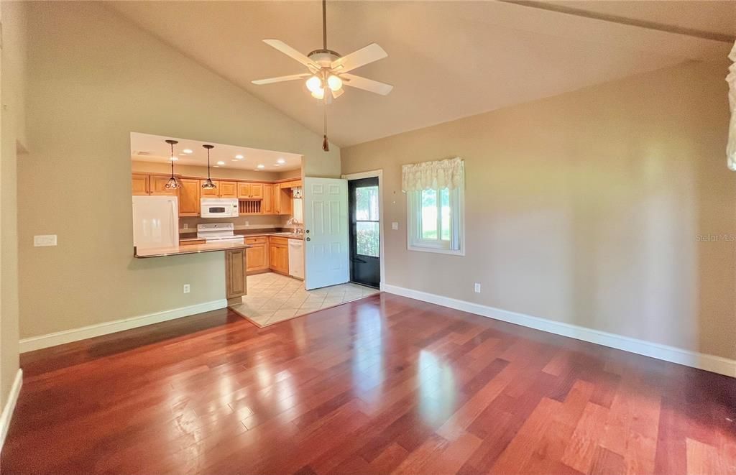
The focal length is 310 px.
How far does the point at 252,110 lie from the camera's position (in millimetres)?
4641

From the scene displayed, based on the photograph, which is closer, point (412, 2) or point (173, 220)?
point (412, 2)

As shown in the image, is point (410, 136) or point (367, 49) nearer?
point (367, 49)

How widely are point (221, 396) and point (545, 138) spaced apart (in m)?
4.08

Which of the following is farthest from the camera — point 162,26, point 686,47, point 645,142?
point 162,26

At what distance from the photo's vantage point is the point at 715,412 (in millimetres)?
2137

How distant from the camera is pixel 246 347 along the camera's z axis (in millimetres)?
3238

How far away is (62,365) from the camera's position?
288 cm

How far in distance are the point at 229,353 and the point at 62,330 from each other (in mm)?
1966

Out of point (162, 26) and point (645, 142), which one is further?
point (162, 26)

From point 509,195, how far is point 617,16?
1909 mm

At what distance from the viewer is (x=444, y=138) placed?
440 centimetres

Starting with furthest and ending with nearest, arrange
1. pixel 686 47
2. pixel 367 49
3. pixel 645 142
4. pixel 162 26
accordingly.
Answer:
pixel 162 26 > pixel 645 142 > pixel 686 47 > pixel 367 49

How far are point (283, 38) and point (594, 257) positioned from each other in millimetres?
4026

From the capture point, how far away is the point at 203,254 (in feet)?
14.5

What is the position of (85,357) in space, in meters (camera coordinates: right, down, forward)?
(-2.80, 1.19, 3.04)

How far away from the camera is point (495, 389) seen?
2.42 metres

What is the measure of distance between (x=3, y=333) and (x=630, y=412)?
433 centimetres

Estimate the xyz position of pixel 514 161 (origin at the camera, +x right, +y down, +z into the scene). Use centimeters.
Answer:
(179, -93, 374)

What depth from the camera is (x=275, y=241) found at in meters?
7.46

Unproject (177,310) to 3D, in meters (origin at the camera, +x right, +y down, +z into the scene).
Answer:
(-2.56, 0.99, 4.13)

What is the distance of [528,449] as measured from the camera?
1.81 metres

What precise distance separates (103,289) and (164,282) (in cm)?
61
